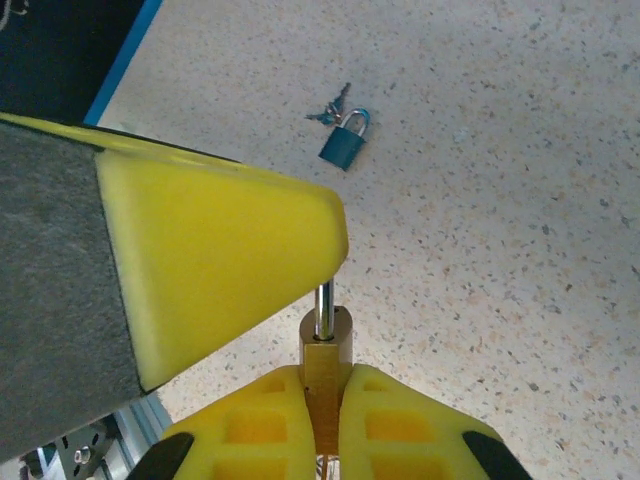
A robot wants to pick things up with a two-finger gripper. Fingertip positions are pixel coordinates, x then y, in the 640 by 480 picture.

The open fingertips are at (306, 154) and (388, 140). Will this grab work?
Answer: Yes

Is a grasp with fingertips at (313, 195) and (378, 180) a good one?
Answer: No

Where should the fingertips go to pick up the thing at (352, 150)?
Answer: [[316, 148], [376, 144]]

